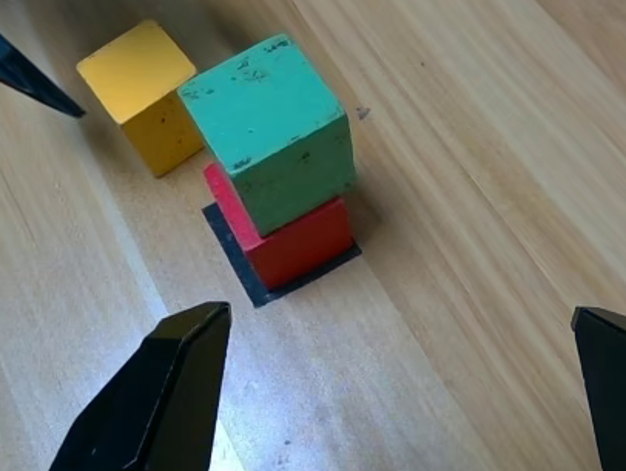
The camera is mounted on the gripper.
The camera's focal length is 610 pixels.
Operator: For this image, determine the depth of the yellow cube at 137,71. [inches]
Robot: 9.6
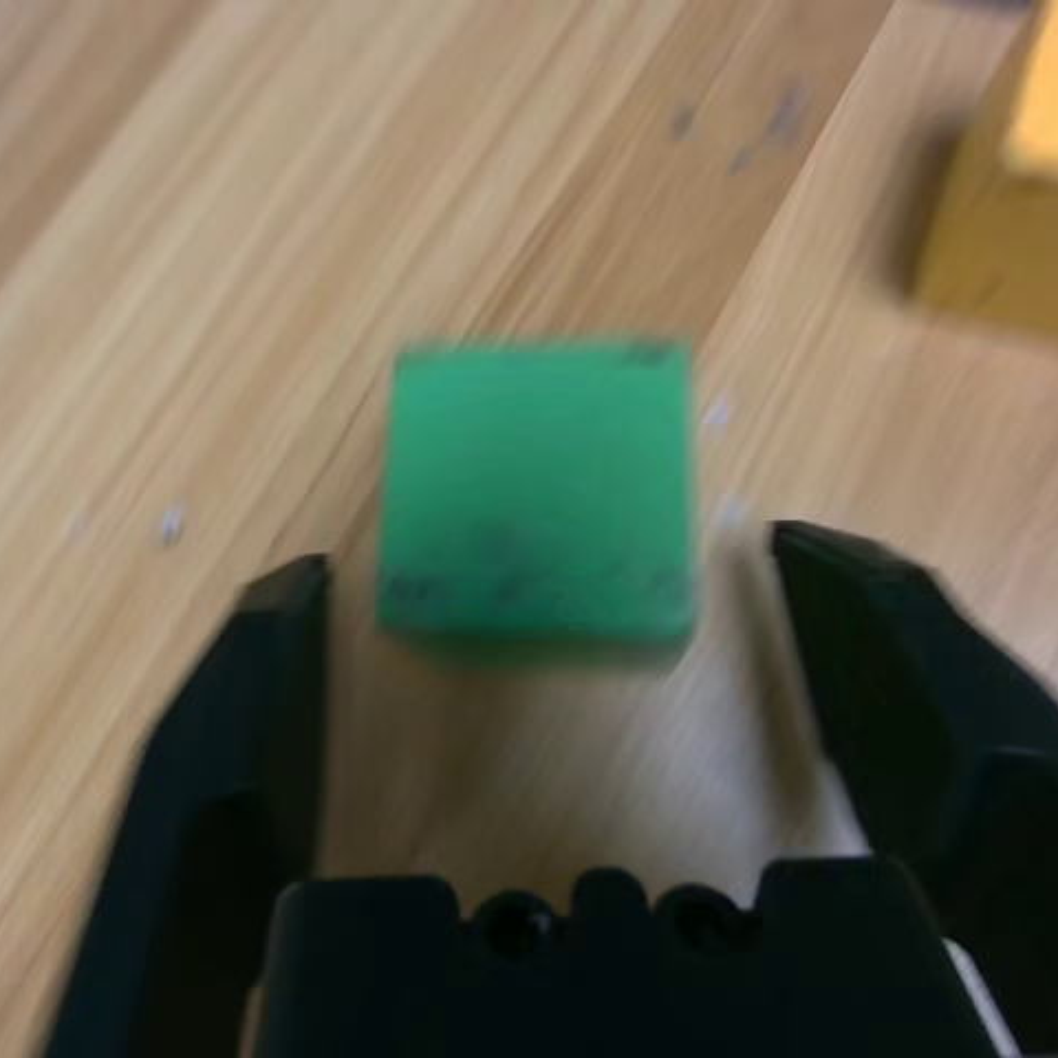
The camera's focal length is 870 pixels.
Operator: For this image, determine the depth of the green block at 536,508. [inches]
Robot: 4.5
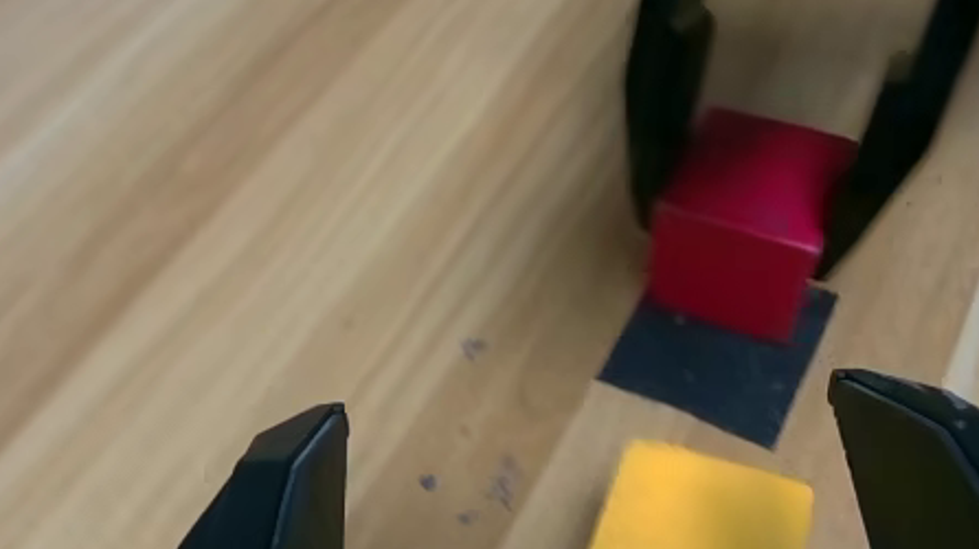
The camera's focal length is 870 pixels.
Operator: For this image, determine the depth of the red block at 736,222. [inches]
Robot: 8.1
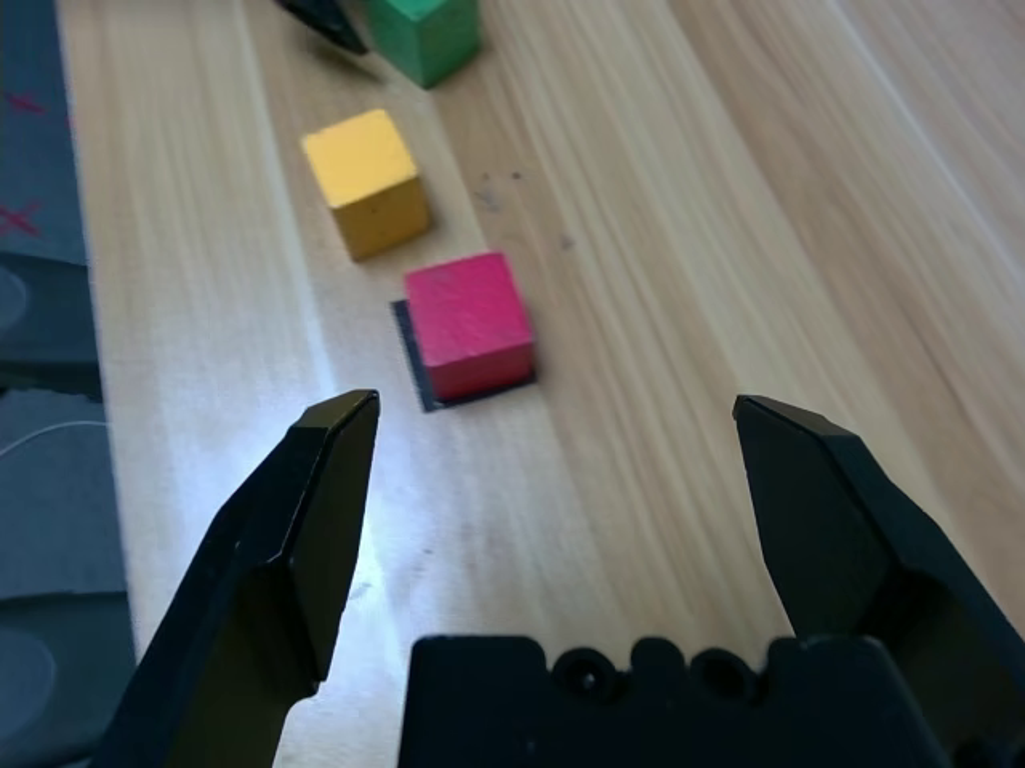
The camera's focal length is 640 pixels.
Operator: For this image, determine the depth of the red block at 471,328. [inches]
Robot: 9.1
